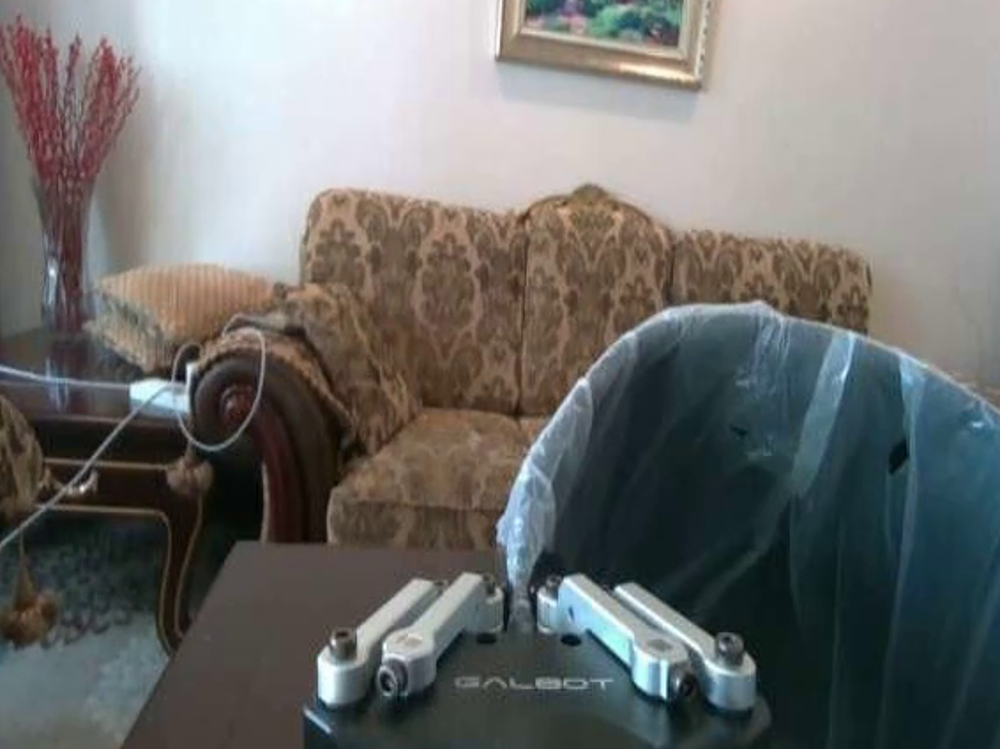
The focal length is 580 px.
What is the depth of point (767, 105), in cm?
228.1
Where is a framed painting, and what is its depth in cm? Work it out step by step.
Pixel: (606, 9)
Endpoints: (502, 2), (712, 18)
Apparent size = √((712 - 502)² + (18 - 2)²) = 211 px
Actual size ≈ 80.2 cm
Distance from the camera = focal length × actual size / apparent size = 580 × 80.2 / 211 = 220.5 cm
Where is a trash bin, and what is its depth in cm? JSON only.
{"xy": [803, 486], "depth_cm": 25.3}
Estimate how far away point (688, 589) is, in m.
0.261
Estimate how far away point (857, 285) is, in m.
2.082
